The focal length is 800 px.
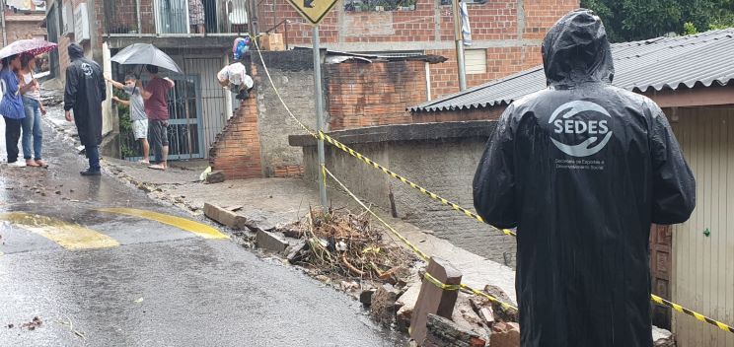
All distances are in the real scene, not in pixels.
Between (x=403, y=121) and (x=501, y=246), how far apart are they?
4298mm

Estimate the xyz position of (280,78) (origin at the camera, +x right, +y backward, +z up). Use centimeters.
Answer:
(-133, -1223, 146)

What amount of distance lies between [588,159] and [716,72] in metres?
4.39

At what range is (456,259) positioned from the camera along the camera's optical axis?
7285 millimetres

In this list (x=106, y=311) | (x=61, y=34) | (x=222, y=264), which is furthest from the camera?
(x=61, y=34)

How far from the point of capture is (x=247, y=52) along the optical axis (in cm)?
1236

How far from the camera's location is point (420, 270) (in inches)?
256

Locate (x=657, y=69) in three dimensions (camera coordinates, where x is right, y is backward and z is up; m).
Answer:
(3.17, -8.70, 1.14)

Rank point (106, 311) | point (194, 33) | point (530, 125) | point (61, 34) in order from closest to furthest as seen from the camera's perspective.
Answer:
point (530, 125)
point (106, 311)
point (194, 33)
point (61, 34)

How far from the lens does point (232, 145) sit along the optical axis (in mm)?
12258

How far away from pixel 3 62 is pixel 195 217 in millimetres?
4408

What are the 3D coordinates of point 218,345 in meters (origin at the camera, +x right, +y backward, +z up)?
(-0.95, -5.12, -1.11)

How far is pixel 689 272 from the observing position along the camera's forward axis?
778cm

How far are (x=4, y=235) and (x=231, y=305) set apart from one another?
121 inches

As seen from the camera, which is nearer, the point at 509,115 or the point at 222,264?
the point at 509,115

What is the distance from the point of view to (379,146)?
368 inches

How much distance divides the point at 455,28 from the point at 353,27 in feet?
13.0

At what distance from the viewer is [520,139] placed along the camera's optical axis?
3.21 meters

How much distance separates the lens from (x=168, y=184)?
11.6 metres

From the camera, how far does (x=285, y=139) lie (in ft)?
40.3

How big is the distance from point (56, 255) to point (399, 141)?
3.93 meters

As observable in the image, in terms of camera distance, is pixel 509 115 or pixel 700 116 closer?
pixel 509 115

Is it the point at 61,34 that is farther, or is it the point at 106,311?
the point at 61,34
